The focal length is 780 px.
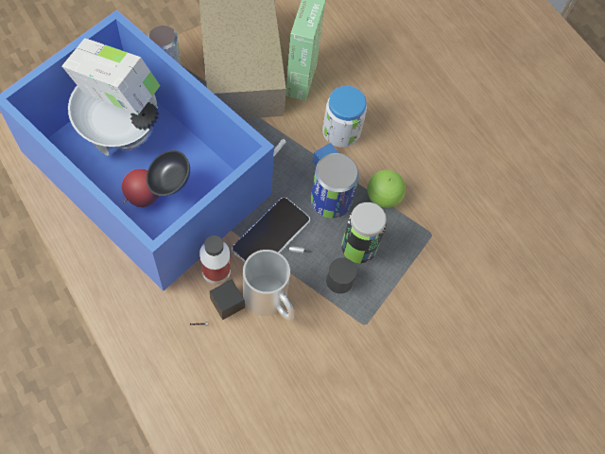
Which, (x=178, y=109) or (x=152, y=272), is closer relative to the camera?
(x=152, y=272)

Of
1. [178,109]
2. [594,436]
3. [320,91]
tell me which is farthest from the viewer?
[320,91]

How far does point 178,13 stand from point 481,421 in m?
1.944

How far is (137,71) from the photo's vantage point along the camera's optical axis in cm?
123.0

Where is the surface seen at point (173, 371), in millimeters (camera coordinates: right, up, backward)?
(-209, -233, -1258)

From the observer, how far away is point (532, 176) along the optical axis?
145.3 cm

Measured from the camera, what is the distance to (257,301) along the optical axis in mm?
1245

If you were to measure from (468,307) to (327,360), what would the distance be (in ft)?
0.856

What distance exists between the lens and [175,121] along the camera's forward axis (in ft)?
4.750

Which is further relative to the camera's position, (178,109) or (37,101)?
(178,109)

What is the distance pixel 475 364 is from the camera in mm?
1296

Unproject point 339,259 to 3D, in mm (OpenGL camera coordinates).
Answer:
(62, -54, -1304)

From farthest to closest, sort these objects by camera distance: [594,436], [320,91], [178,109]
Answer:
[320,91] > [178,109] > [594,436]

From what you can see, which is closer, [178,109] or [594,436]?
[594,436]

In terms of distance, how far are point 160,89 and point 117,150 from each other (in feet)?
0.446

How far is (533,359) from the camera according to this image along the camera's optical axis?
4.286ft

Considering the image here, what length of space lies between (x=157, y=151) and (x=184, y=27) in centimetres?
140.1

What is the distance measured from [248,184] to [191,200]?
0.506 feet

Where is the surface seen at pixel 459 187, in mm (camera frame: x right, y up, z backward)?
(288, 72, -1433)

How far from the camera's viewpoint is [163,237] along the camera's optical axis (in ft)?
3.835

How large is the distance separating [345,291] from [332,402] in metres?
0.188

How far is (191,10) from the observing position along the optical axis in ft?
8.957

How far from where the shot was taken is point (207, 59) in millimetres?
1405
